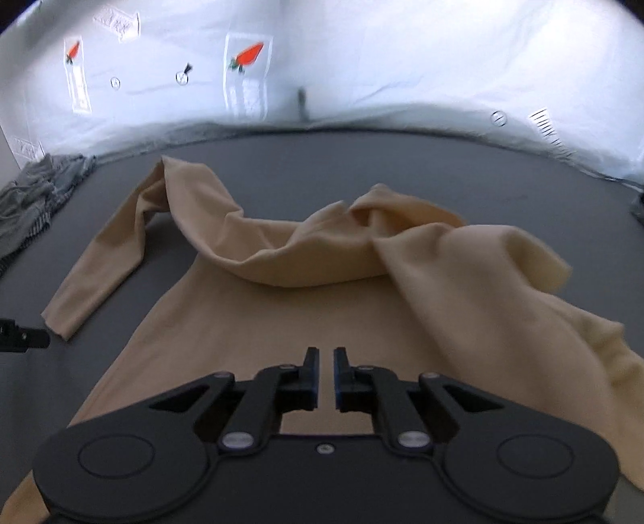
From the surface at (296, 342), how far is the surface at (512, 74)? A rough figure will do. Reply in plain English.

That's roughly 493 millimeters.

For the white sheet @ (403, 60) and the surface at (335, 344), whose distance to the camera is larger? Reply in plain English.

Farther: the white sheet @ (403, 60)

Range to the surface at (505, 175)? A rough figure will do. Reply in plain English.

Roughly 349 millimeters.

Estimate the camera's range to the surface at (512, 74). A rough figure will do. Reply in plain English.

About 324 millimeters.

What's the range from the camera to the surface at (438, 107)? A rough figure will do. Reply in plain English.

About 414 millimeters.

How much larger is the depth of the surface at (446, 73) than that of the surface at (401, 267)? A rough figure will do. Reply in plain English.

Around 195 millimeters deeper.

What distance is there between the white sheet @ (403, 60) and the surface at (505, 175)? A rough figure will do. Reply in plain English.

It's about 227 millimeters.

